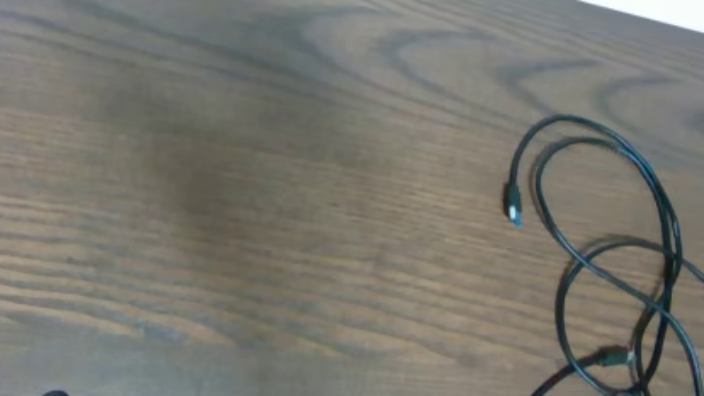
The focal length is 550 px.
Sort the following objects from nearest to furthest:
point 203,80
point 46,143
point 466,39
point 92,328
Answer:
point 92,328 → point 46,143 → point 203,80 → point 466,39

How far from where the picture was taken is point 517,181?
0.46 metres

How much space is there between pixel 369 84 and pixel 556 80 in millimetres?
178

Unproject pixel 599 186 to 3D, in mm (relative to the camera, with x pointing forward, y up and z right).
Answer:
(480, 10, 213)

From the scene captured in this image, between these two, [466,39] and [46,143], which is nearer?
[46,143]

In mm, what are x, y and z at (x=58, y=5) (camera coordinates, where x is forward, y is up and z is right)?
(408, 141, -216)

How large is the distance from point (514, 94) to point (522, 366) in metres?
0.23

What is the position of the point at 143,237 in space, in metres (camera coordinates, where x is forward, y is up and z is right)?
(0.371, -0.027, -0.141)

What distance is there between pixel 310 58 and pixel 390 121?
3.19 inches

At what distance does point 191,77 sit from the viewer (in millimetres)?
417

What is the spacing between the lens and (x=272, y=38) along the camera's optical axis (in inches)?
17.52

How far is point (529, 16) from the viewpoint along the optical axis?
0.52 metres

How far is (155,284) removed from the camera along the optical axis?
14.28 inches

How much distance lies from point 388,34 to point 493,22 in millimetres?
104

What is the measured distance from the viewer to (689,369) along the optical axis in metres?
0.45

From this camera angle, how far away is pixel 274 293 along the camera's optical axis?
381 millimetres

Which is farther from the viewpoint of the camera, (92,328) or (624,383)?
(624,383)

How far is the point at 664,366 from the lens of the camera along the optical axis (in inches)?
17.33

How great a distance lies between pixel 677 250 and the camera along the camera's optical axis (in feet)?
1.56

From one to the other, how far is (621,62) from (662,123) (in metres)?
0.07

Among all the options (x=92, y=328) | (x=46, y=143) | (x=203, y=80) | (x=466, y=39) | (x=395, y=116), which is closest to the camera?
(x=92, y=328)

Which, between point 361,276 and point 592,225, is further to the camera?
point 592,225

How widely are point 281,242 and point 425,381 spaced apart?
143mm
